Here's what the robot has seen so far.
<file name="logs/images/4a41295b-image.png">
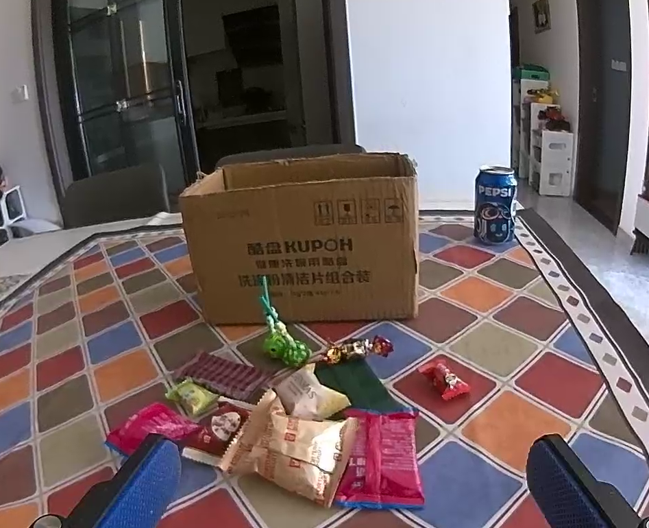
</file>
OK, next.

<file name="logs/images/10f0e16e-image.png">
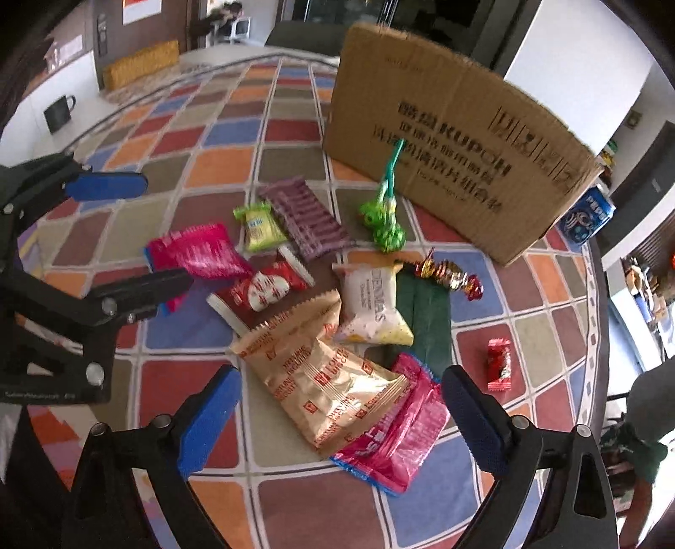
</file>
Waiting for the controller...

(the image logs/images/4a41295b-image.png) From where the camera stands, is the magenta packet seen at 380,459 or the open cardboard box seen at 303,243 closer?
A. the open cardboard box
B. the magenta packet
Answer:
B
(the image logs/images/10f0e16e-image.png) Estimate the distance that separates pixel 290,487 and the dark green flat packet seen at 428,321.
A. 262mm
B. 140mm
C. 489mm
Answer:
B
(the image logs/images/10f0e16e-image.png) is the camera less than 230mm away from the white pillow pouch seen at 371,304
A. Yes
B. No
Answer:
A
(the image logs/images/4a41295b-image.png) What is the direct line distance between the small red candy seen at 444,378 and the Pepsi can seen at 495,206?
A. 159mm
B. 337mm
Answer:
B
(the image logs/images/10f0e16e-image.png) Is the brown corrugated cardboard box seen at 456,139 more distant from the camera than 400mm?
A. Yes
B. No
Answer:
B
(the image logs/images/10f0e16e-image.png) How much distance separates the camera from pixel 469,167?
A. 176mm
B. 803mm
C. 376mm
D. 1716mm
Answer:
A
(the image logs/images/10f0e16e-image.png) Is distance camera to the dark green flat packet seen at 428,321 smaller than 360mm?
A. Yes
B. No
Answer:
A
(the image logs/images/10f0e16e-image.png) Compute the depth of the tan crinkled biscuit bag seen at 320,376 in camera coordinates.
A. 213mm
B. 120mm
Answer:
B
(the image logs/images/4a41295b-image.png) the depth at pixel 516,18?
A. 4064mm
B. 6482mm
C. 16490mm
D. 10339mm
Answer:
A
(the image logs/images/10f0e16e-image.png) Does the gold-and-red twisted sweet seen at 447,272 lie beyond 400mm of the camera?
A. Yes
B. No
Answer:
B
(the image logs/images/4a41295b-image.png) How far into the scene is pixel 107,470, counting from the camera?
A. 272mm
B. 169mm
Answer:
A
